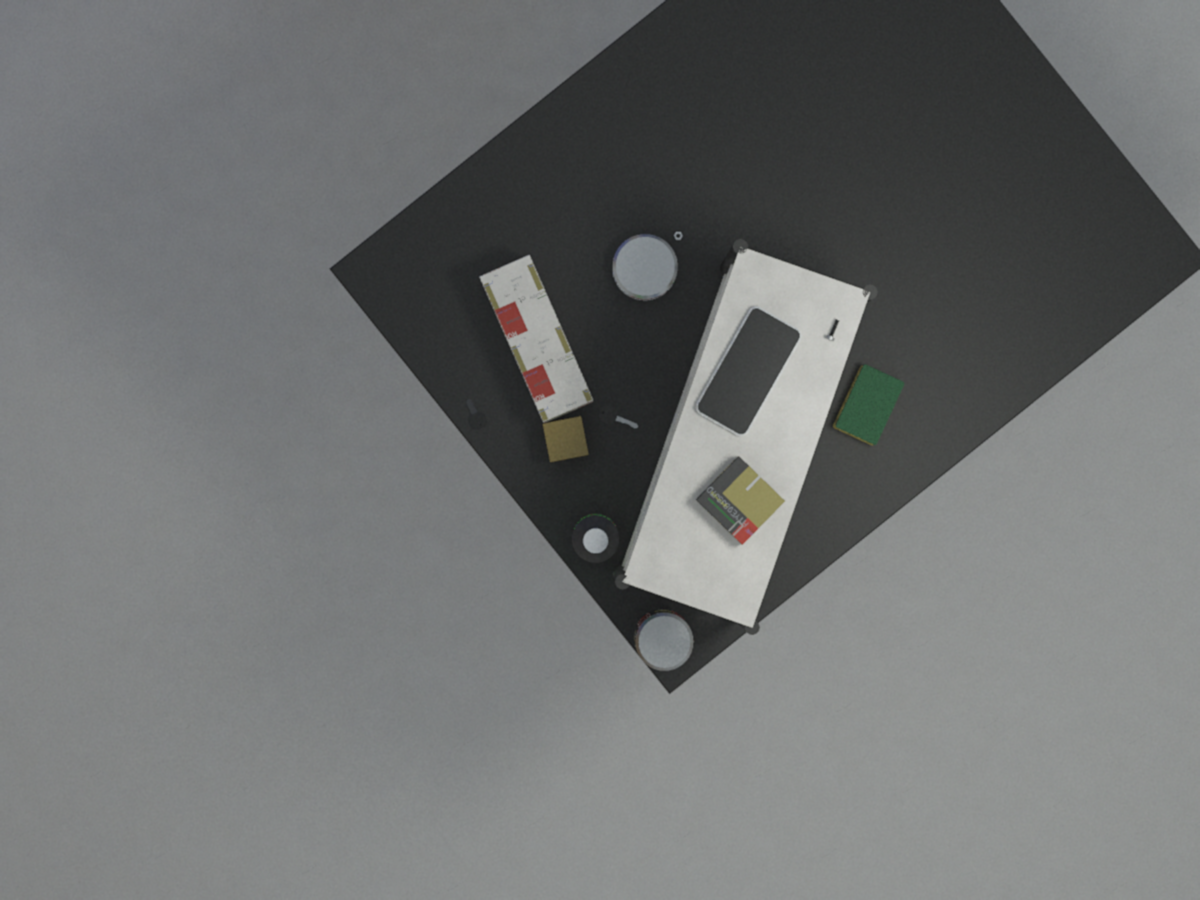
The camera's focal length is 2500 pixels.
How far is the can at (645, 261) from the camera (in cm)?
326.9
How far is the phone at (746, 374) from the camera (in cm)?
299.2
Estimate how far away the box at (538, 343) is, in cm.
324.4
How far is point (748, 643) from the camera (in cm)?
410.1
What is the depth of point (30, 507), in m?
4.099
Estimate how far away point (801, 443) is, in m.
3.000
